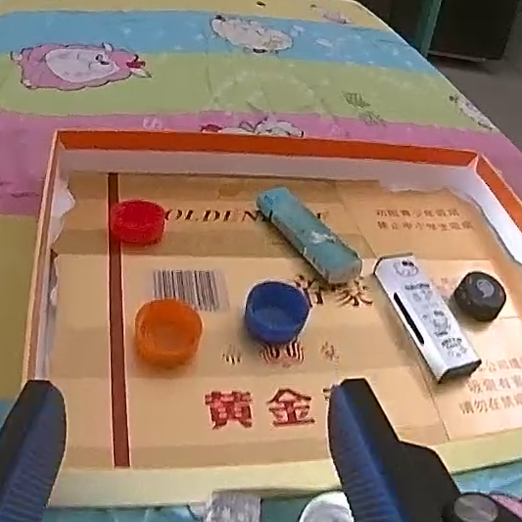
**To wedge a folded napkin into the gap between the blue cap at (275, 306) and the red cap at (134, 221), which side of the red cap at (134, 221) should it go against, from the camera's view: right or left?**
Right

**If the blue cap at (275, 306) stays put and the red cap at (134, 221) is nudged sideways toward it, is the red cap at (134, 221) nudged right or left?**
Right

